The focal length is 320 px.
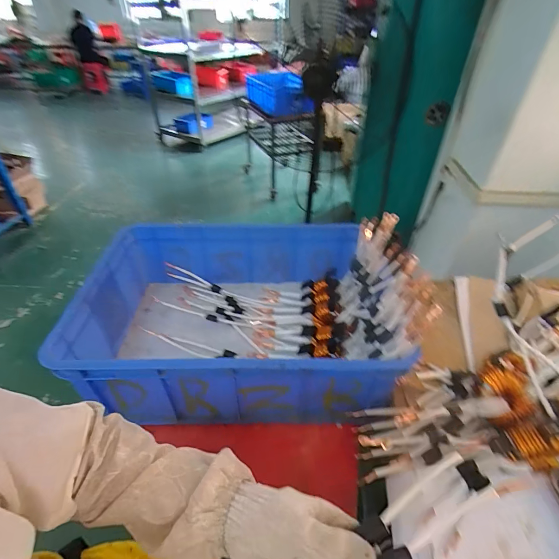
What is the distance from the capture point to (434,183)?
1.58 metres

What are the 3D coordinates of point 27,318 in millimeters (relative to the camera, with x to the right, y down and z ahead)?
(-1433, 220, 1845)

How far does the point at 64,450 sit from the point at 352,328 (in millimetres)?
538

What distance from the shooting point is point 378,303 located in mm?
599

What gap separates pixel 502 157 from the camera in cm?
129.0

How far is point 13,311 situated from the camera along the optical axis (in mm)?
1789

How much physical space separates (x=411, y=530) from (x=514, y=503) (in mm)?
151

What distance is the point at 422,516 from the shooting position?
449mm

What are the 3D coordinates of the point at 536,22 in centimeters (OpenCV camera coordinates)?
(94.0, -94.2, 119.1)

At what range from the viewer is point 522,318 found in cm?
74.9

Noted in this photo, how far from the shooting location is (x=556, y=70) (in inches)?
40.83

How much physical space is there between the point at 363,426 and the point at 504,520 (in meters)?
0.22

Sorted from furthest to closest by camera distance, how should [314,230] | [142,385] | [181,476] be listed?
[314,230]
[142,385]
[181,476]

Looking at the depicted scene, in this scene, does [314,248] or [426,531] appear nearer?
[426,531]

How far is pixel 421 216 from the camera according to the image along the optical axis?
1692mm

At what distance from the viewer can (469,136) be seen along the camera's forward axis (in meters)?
1.58

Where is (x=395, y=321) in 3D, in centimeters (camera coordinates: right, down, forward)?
(19.7, 7.1, 55.2)

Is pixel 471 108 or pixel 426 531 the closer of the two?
pixel 426 531

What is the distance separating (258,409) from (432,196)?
140.8 cm

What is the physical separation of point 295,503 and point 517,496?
0.39m

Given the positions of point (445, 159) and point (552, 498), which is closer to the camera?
point (552, 498)

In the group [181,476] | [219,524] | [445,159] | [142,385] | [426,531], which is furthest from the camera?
[445,159]

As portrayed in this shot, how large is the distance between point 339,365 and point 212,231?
1.523 ft
